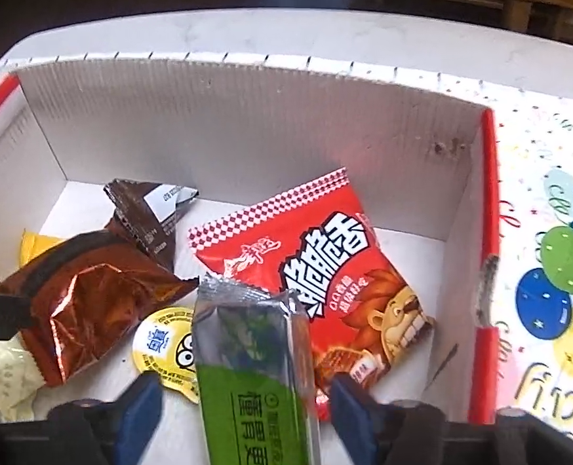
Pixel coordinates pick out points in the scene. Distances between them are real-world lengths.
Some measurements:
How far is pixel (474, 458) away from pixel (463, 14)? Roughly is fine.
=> 202 cm.
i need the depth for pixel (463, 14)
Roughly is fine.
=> 175 cm.
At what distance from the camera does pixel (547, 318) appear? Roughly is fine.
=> 26 cm.
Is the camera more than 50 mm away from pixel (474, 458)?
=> Yes.
